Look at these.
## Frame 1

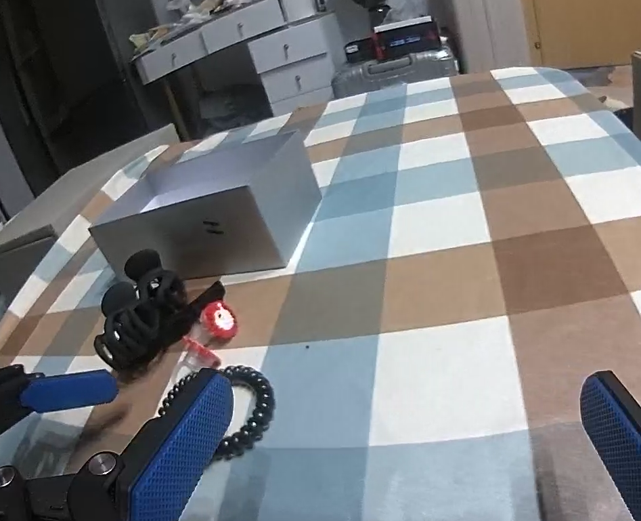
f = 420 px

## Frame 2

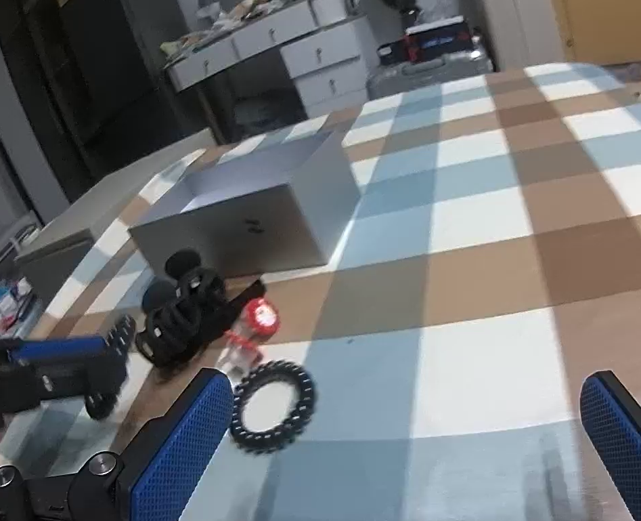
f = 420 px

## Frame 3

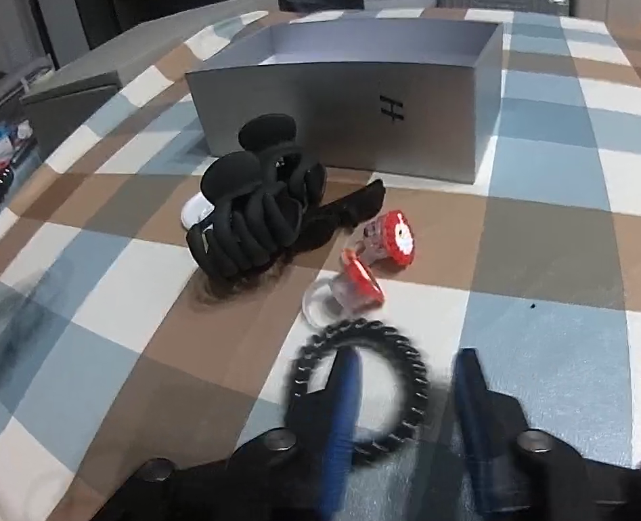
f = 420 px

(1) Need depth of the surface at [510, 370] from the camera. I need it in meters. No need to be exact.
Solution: 0.13 m
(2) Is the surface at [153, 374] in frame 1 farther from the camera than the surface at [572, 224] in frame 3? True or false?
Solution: true
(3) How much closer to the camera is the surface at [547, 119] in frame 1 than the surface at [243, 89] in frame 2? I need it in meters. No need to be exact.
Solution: 1.95 m
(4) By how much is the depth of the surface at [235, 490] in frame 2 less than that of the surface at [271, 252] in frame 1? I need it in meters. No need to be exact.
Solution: 0.11 m
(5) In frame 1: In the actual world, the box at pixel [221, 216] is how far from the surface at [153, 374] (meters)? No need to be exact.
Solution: 0.11 m
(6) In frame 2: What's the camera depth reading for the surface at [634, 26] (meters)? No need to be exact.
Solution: 1.48 m
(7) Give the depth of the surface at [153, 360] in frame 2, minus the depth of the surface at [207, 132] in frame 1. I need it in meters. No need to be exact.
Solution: -1.83 m
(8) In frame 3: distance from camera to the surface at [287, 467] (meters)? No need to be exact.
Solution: 0.07 m
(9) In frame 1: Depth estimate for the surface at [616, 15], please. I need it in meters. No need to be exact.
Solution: 1.53 m
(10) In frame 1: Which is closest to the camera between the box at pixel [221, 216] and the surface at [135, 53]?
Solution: the box at pixel [221, 216]
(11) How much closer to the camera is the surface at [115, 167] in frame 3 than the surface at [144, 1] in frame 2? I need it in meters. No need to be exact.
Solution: 1.48 m
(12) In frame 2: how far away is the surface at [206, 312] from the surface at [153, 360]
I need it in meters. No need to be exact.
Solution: 0.06 m
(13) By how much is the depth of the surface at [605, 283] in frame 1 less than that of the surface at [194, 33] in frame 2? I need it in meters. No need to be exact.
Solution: 1.79 m
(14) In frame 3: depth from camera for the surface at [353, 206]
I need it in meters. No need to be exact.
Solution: 0.19 m
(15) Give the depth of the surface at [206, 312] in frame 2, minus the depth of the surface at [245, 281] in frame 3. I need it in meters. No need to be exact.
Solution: 0.10 m
